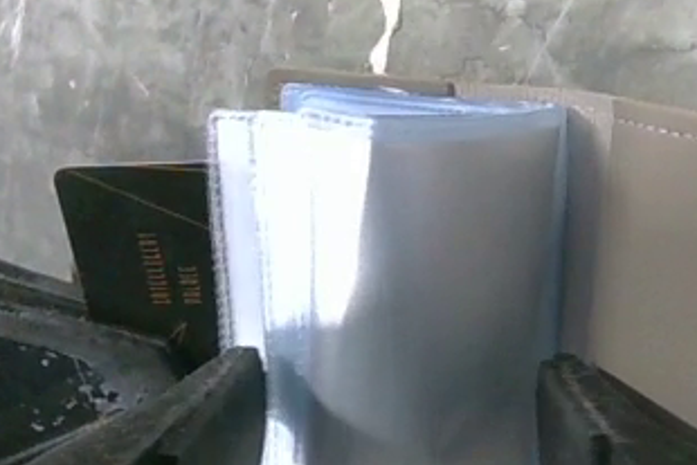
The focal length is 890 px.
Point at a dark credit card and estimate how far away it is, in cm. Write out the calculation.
Position in the image: (136, 221)
Endpoints: (77, 271), (211, 261)
Span in the image = sqrt((211 - 77)**2 + (271 - 261)**2) = 134 px
True span ~ 2.5 cm
Distance = focal length * true span / span in the image = 890 * 2.5 / 134 = 16.6 cm
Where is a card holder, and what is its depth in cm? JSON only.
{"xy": [390, 223], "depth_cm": 12.7}
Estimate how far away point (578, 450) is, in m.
0.100
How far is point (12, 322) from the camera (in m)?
0.158
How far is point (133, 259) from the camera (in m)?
0.158
